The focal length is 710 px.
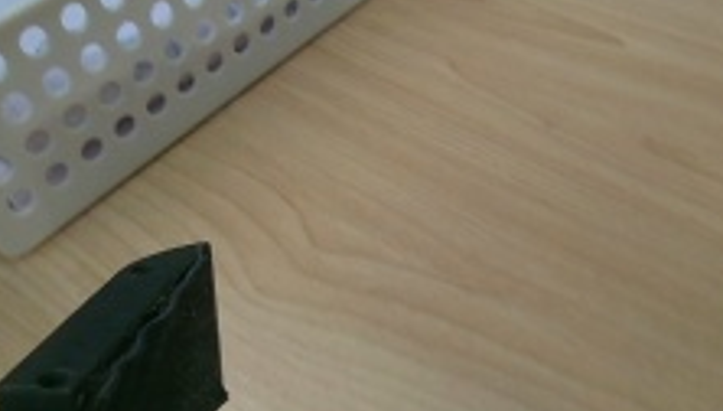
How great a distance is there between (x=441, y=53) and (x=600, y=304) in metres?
0.143

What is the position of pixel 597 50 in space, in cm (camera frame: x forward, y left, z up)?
(29.9, -10.1, 6.6)

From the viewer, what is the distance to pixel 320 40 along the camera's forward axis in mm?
330

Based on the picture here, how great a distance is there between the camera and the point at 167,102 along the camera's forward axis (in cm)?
27.8

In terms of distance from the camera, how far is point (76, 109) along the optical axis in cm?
25.2

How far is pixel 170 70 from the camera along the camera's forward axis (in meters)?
0.272

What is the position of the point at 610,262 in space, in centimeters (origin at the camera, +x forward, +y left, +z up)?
(22.2, -8.1, -1.8)

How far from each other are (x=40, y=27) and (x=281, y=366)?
0.417 ft

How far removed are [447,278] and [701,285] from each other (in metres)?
0.079

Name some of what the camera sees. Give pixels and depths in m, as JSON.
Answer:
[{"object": "basket", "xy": [135, 44], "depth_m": 0.256}]

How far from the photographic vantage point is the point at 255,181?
0.890 ft

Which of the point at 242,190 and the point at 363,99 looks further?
the point at 363,99

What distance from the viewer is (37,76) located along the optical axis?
232mm

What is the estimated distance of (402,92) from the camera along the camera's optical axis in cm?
29.7

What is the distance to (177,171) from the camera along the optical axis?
28.1 cm

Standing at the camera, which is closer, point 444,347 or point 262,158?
point 444,347

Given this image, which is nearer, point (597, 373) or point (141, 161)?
point (597, 373)

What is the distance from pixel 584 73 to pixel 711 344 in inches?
5.24
